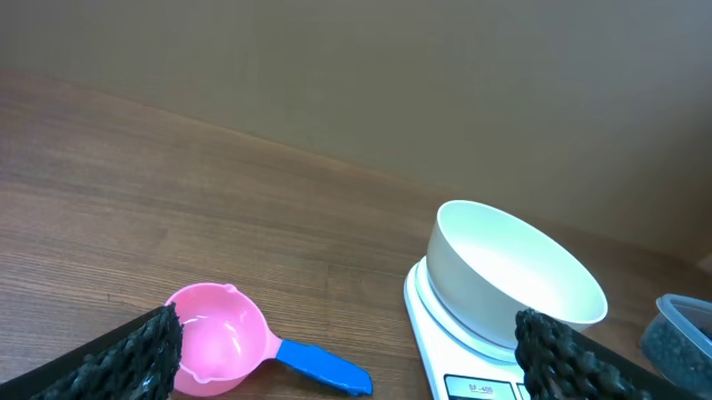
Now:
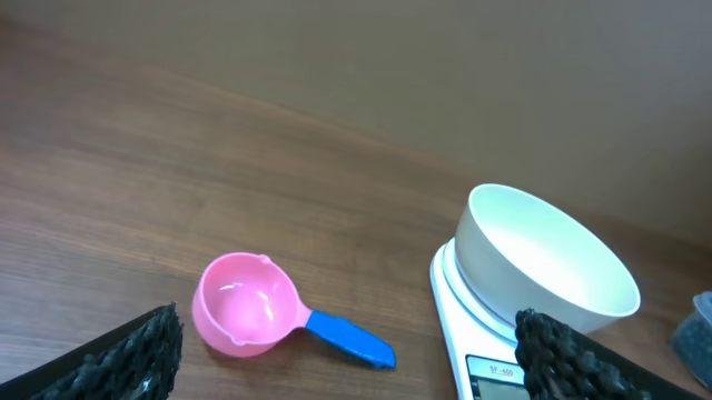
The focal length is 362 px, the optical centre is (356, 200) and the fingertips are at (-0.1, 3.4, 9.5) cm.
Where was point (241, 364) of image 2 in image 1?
out of view
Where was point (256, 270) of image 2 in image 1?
[222, 301]
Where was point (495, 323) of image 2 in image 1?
[472, 340]
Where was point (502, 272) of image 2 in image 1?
[475, 287]
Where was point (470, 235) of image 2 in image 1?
[440, 251]
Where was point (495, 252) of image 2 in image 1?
[467, 268]
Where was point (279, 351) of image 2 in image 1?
[248, 386]
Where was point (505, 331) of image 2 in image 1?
[483, 348]
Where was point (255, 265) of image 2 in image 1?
[220, 295]
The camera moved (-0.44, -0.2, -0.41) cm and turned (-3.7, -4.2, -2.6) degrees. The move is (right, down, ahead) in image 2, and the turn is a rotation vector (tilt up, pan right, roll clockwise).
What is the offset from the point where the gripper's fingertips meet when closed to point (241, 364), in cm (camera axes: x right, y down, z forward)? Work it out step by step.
Match in image 1: out of view, so can't triangulate
Estimated depth ≈ 25.0 cm
Right of the camera = (x - centre x) * depth / focal length = (241 - 356) * 25.0 / 362 = -7.9 cm
Down from the camera = (y - centre y) * depth / focal length = (364 - 200) * 25.0 / 362 = 11.3 cm
From the fingertips = (right, down, depth) - fingertips = (-7.9, 11.3, 25.0) - (-0.1, 3.4, 9.5) = (-7.8, 7.9, 15.5) cm
Between the fingers? no
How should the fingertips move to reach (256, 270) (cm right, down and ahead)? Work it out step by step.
Match in image 1: (222, 301)
Lens distortion: small
With the camera's turn undone = (222, 301) rotated by (3.7, 4.2, 2.6) degrees = (249, 269)
Disparity in x = 249 - 256 = -7 px, too small to triangulate
Estimated depth ≈ 28.1 cm
Right of the camera = (x - centre x) * depth / focal length = (256 - 356) * 28.1 / 362 = -7.8 cm
Down from the camera = (y - centre y) * depth / focal length = (270 - 200) * 28.1 / 362 = 5.4 cm
From the fingertips = (right, down, depth) - fingertips = (-7.8, 5.4, 28.1) - (-0.1, 3.4, 9.5) = (-7.7, 2.0, 18.6) cm
Between the fingers? no
